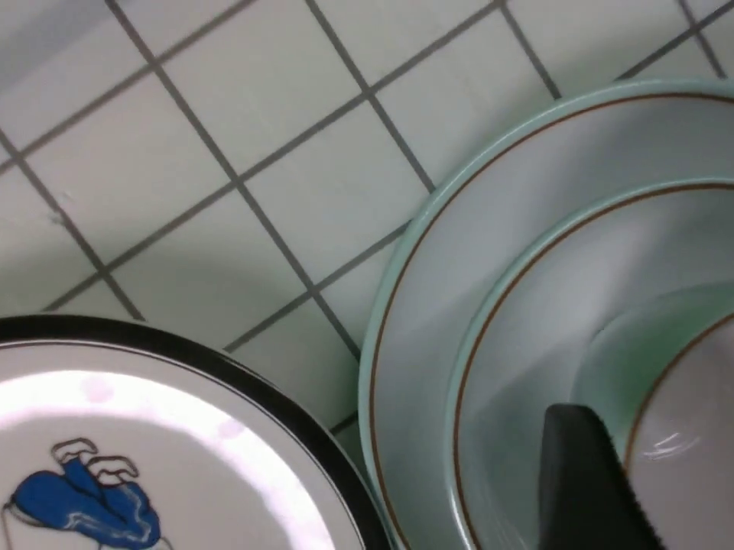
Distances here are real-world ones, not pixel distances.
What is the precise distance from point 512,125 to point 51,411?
0.538ft

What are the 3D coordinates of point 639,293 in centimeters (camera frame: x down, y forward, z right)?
(0.6, 22.0, 8.9)

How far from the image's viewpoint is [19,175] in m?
0.213

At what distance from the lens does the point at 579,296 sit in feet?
0.715

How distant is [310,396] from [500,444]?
61mm

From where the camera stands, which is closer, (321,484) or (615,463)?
(615,463)

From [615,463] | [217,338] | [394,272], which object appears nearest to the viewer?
[615,463]

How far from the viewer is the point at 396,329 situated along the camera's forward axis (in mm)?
200

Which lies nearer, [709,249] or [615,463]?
[615,463]

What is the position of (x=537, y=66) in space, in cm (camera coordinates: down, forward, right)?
(-6.6, 21.7, 5.4)

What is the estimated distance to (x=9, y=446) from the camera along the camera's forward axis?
0.692 ft

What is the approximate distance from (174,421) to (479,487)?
0.094 meters

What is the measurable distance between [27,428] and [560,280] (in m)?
0.167

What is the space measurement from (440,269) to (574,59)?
0.082 metres

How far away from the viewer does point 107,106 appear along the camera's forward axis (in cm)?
21.2

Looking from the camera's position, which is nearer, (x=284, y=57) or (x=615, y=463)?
(x=615, y=463)

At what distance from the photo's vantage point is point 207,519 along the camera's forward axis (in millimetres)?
215

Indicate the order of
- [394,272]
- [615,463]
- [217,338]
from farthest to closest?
[217,338]
[394,272]
[615,463]

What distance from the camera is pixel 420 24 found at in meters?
0.214

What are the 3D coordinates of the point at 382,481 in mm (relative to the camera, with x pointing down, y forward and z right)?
(61, 202, 5)

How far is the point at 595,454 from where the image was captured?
0.097 metres

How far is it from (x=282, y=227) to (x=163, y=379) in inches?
2.25

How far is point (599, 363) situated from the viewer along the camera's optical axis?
0.684 ft
